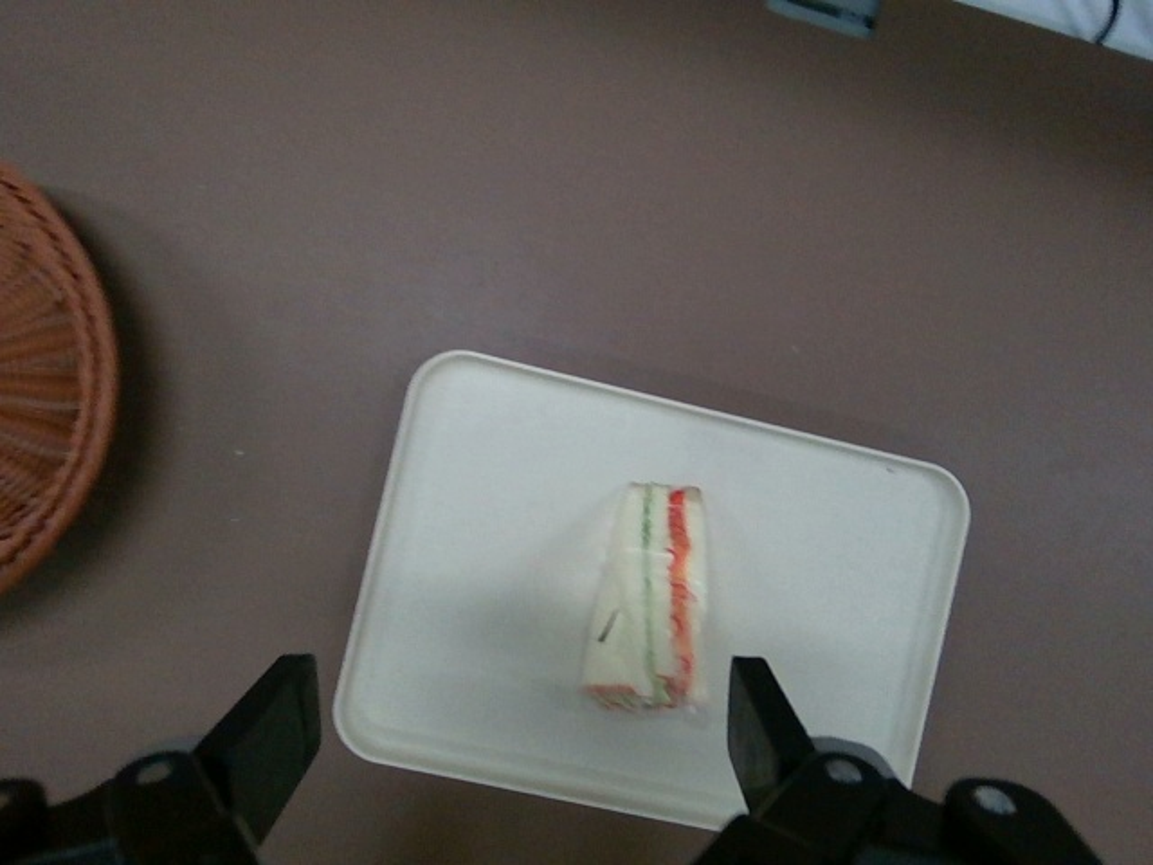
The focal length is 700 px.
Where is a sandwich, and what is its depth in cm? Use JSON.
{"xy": [649, 593], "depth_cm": 41.5}
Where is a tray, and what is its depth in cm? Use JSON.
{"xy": [485, 471], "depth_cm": 45.0}
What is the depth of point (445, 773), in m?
0.441
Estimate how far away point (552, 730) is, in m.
0.448
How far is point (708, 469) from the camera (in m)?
0.461
